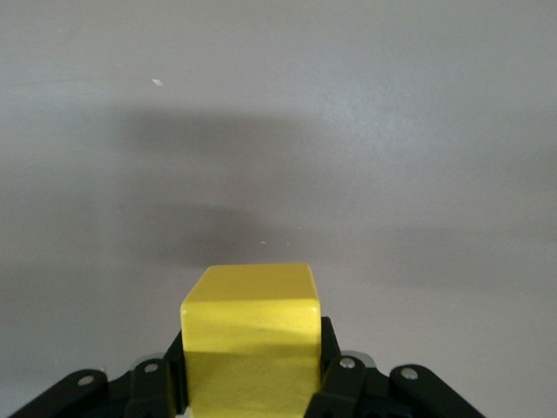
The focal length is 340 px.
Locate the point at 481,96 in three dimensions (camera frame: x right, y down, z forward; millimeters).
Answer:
(159, -90, 264)

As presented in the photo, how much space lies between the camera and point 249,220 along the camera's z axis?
293 mm

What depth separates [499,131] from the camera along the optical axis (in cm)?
26.9

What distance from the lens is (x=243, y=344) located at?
12.0 centimetres

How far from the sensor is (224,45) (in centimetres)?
26.0

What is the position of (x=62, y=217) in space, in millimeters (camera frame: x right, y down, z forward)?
(-194, 6, 297)

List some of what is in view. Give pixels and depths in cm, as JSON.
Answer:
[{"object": "block", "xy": [251, 331], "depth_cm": 11.9}]

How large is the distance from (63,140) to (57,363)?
221 millimetres

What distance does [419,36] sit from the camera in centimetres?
25.5

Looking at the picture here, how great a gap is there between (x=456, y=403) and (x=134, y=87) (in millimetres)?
287

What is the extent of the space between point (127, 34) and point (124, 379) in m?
0.25

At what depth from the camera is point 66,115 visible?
0.28 m

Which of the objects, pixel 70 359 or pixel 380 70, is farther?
pixel 70 359

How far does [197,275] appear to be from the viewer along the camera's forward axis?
1.005 feet

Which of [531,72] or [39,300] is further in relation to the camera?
[39,300]

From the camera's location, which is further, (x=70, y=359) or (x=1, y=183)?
(x=70, y=359)

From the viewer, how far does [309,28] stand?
25.6cm

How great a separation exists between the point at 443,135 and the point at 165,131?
8.93 inches
